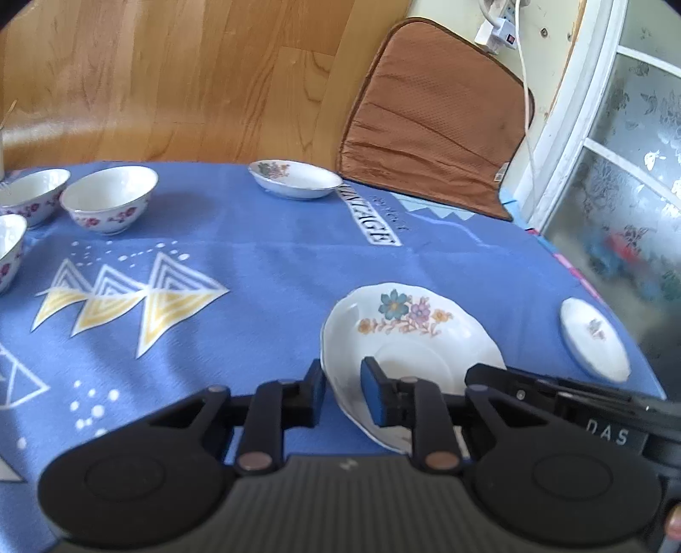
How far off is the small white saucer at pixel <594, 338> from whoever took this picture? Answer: 277 mm, roughly.
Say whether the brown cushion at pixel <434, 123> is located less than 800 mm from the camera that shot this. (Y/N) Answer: Y
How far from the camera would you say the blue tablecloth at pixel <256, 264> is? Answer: Around 232 mm.
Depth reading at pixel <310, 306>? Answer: Its depth is about 213 mm.
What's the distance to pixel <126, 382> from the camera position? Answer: 128 mm.
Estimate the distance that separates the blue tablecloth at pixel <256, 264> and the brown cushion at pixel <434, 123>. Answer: Just about 440 mm.
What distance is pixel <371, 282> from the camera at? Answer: That's 253 mm.
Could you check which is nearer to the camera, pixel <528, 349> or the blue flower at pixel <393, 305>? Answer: The blue flower at pixel <393, 305> is closer to the camera.
